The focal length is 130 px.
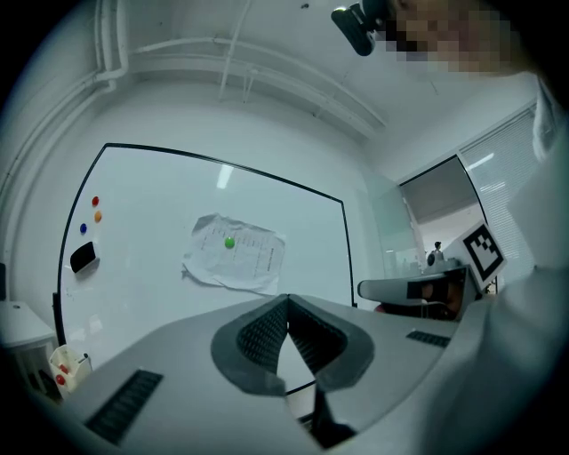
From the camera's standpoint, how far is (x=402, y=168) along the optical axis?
146.9 cm

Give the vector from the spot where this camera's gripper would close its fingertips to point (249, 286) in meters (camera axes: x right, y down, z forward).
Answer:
(-0.116, 0.128, 0.274)

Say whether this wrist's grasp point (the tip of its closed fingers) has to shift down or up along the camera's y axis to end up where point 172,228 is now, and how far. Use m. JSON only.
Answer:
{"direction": "up", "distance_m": 0.050}

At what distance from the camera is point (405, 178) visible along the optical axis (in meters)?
1.422

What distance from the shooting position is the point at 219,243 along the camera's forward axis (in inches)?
14.87

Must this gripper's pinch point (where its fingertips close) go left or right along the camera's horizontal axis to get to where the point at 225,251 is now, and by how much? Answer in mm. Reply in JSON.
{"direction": "left", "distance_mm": 186}

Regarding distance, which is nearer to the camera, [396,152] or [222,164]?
[222,164]

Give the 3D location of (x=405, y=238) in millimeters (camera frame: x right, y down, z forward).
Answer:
(1357, 124, 1205)

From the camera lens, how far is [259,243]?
439 mm

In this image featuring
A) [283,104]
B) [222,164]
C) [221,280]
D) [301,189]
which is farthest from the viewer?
[283,104]

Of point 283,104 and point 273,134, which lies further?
point 283,104

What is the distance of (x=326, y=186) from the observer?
125.4cm

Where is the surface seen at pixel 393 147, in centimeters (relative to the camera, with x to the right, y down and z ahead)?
(169.0, -125.8, 156.6)

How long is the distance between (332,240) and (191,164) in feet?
2.153

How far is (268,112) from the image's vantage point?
128.3 cm

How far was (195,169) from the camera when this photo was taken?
393 millimetres

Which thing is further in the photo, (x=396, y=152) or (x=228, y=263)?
(x=396, y=152)

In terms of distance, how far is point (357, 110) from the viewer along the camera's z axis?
1504 millimetres

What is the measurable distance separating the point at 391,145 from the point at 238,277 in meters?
2.623

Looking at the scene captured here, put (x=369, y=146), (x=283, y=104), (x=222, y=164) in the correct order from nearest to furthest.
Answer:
(x=222, y=164), (x=283, y=104), (x=369, y=146)

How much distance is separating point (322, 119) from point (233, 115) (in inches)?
58.57

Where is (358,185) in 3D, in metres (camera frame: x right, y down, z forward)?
(0.950, -0.546, 1.560)

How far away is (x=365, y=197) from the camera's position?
60.60 inches

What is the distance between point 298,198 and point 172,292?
559mm

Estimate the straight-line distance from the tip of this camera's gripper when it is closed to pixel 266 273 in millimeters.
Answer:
333

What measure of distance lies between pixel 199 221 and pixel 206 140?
34.98 inches

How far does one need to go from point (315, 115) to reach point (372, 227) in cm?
186.7
